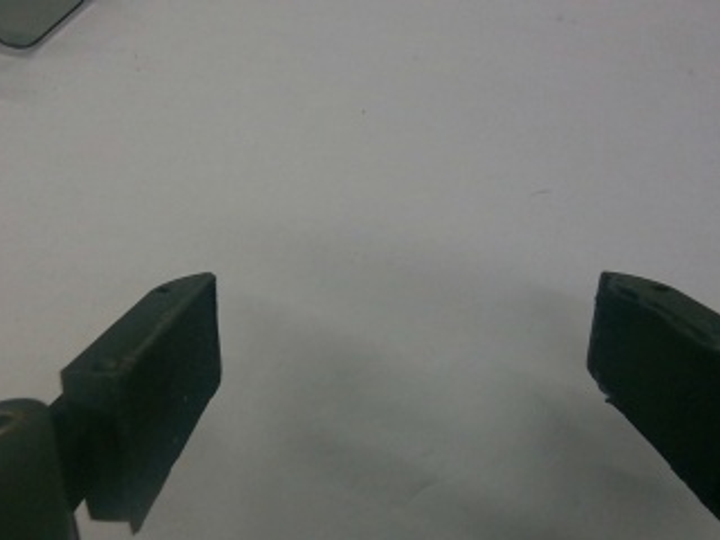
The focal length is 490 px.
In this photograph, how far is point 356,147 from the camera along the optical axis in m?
0.161

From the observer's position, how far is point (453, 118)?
0.538 ft

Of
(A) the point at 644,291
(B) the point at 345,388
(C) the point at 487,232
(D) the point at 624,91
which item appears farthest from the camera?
(D) the point at 624,91

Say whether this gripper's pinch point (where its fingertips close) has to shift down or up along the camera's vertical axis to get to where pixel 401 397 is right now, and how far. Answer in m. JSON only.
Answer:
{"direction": "down", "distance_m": 0.021}

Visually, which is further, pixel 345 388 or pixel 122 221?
pixel 122 221

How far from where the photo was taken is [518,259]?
0.432 feet

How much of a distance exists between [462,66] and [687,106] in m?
0.075

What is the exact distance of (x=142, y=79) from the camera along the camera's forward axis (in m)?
0.192

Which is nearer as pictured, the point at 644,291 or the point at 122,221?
the point at 644,291

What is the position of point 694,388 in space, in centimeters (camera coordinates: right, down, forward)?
(4.9, 1.7, 7.1)

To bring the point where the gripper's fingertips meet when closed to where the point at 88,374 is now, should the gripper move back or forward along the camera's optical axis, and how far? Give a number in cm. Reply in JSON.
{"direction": "back", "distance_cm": 5.3}

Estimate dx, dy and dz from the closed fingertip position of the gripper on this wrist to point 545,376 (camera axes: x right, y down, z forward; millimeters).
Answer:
(35, 16, 1)

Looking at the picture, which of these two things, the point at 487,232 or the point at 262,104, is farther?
the point at 262,104

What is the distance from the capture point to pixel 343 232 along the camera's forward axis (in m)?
0.142

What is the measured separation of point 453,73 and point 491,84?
0.048 feet

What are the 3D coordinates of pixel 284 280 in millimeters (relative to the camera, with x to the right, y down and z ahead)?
(-21, 3, 134)

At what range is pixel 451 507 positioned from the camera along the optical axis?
0.100m

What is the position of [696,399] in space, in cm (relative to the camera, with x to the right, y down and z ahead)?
(4.9, 1.9, 7.1)

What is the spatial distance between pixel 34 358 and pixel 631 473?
0.478ft

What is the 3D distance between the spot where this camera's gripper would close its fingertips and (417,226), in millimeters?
36

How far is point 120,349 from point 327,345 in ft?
0.205

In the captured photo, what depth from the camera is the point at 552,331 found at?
0.119 meters

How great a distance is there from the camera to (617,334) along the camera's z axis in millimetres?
88

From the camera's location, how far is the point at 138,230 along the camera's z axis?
149mm

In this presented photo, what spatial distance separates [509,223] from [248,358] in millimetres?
80

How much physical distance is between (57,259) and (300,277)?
7.6 centimetres

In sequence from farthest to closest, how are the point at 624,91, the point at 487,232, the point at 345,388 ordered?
the point at 624,91
the point at 487,232
the point at 345,388
